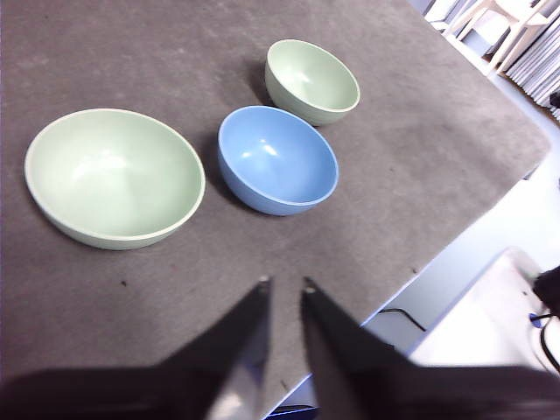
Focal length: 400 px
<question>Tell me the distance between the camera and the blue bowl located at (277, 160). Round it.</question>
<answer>48 cm</answer>
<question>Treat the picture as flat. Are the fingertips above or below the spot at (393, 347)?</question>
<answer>above</answer>
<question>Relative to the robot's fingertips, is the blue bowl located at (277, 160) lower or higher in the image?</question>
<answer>higher</answer>
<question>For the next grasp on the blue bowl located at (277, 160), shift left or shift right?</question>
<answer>left</answer>
